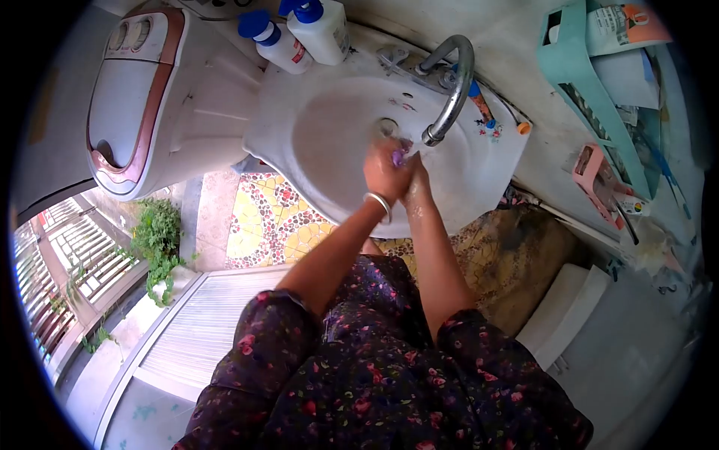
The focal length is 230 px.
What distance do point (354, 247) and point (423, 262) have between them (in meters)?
0.12

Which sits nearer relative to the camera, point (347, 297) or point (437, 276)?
point (437, 276)

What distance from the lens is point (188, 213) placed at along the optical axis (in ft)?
3.91

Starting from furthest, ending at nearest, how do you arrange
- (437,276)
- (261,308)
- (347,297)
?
(347,297)
(437,276)
(261,308)

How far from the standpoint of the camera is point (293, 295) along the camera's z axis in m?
0.28

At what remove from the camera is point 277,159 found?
1.476ft

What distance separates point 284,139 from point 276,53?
0.20 meters

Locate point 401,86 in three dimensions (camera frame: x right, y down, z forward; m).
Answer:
(0.067, -0.278, 0.406)

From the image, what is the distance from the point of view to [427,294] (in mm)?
377

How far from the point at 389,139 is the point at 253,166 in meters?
0.49

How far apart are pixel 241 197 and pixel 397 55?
117.0 centimetres

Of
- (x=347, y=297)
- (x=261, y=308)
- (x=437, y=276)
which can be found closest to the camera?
(x=261, y=308)

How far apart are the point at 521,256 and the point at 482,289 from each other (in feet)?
1.36

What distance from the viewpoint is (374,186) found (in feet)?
1.31

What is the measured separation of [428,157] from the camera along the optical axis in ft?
1.42

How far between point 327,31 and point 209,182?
1.27m

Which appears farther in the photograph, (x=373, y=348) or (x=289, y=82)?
(x=289, y=82)

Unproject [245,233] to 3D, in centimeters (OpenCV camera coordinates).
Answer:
(-74.0, 6.3, 125.8)

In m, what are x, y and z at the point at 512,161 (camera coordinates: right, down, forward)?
(0.337, -0.145, 0.450)

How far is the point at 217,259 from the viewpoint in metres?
1.30

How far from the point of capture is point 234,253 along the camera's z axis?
1.30 meters

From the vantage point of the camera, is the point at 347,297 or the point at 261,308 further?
the point at 347,297

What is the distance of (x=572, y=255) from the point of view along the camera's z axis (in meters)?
1.43
